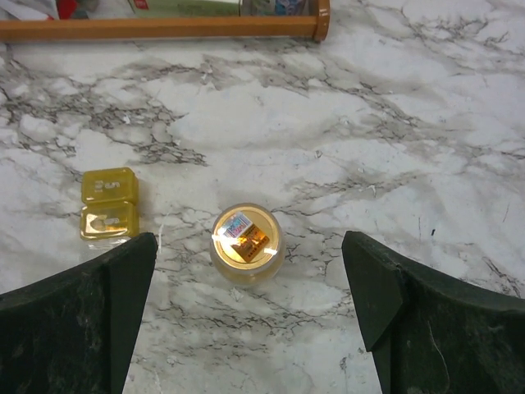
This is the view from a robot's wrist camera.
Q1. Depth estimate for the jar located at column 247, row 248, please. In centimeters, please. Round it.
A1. about 18 cm

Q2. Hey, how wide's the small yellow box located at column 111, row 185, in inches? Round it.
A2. about 1 in

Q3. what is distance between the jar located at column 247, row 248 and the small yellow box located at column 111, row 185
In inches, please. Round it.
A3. about 6 in

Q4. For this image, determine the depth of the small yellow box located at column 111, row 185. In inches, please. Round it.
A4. about 10 in

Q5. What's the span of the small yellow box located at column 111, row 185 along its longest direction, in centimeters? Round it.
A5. about 4 cm

